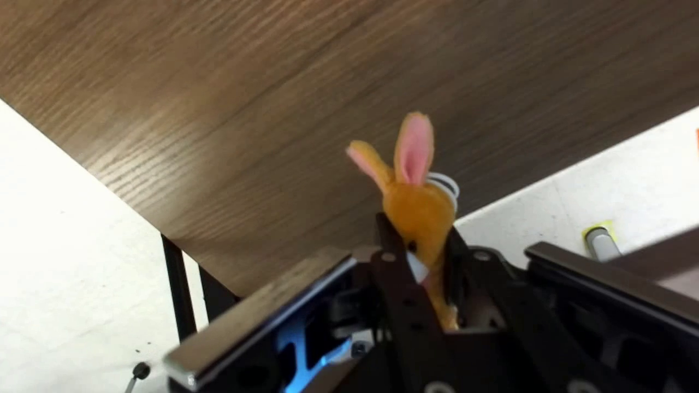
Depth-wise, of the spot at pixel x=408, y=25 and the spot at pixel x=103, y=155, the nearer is the spot at pixel x=408, y=25.
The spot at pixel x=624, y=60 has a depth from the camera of 23 centimetres.
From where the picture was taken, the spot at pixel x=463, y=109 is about 24 centimetres away.
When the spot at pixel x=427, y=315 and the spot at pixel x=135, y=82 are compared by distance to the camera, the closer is the spot at pixel x=427, y=315.
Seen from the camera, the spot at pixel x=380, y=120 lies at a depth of 25 centimetres.
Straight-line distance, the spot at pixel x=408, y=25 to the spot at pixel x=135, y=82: 16 centimetres.
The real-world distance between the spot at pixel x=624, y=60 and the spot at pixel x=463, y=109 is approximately 9 centimetres.
